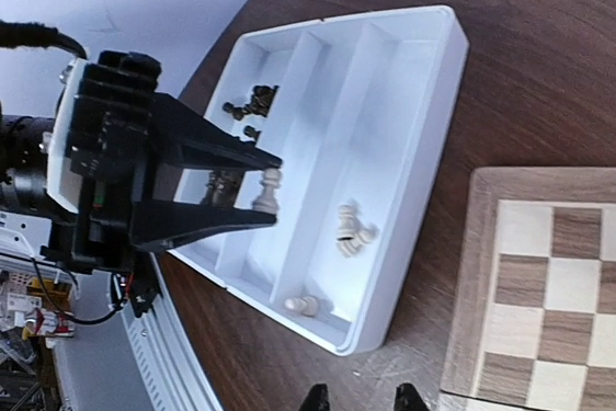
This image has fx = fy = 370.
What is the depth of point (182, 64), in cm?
56.2
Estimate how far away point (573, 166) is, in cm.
21.9
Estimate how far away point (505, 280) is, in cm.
20.3
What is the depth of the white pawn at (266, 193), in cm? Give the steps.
Real size ≈ 2.4 cm
Endpoints: (265, 212), (268, 168)
Size in pixels = sqrt((268 - 265)^2 + (212 - 168)^2) = 44 px
Distance from the camera = focal length * real size / size in pixels = 370 * 2.4 / 44 = 20.2 cm
